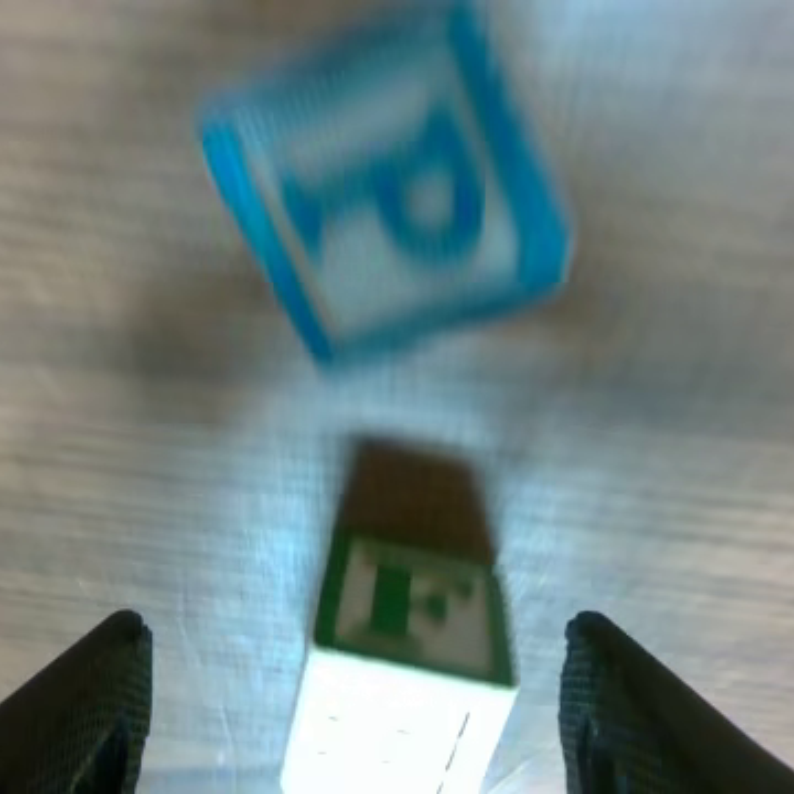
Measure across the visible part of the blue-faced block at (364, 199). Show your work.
True size ≈ 2.8 cm
Opposite edges: (254, 248), (523, 130)
Size in pixels = sqrt((523 - 254)^2 + (248 - 130)^2) = 294 px
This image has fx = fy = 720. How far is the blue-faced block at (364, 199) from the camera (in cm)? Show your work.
Distance from the camera = focal length * true size / size in pixels = 720 * 2.8 / 294 = 6.9 cm
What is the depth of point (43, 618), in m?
0.136
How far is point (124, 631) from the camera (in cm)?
8.6
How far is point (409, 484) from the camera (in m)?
0.116
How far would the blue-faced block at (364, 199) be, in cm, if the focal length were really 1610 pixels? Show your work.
Distance from the camera = focal length * true size / size in pixels = 1610 * 2.8 / 294 = 15.3 cm
